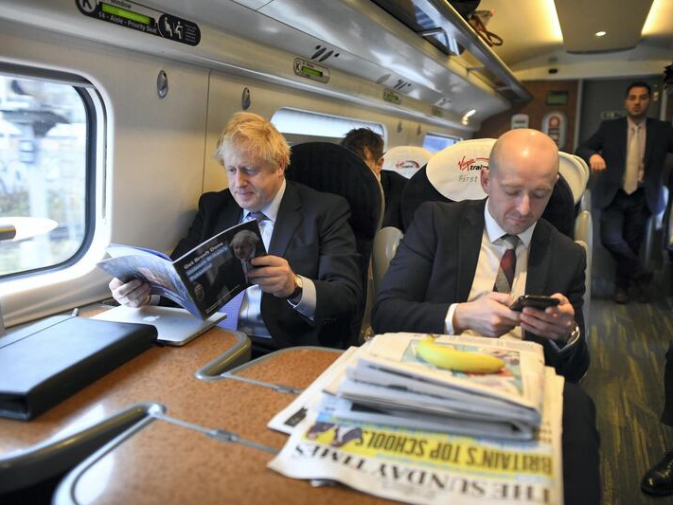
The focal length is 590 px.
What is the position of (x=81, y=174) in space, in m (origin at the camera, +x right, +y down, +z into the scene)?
(-1.07, -0.33, 2.47)

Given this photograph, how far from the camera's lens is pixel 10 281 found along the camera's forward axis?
2.18 meters

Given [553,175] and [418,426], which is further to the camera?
[553,175]

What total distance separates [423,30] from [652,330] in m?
3.19

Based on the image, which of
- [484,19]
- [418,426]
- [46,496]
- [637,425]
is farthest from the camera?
[484,19]

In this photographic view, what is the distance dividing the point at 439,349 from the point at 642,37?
7.83m

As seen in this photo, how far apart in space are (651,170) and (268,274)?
5186 millimetres

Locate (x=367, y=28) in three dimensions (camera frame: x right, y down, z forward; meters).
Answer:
(0.19, -1.33, 3.50)

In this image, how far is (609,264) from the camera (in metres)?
6.56

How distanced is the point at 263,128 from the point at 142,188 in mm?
643

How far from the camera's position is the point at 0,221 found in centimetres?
186

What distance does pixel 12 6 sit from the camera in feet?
5.71

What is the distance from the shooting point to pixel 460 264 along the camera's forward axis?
81.8 inches

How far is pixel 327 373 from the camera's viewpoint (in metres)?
1.44

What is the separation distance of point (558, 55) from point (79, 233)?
7905 mm

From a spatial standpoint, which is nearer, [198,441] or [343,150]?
[198,441]

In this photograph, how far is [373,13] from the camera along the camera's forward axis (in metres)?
3.32

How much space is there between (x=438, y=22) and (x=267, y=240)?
81.7 inches

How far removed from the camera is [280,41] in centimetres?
315

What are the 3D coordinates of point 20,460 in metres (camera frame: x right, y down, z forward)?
(-0.59, 0.39, 1.09)

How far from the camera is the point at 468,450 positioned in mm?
1070

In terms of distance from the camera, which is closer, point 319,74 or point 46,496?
point 46,496

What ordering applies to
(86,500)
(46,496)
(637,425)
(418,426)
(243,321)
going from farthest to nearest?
(637,425)
(243,321)
(46,496)
(418,426)
(86,500)
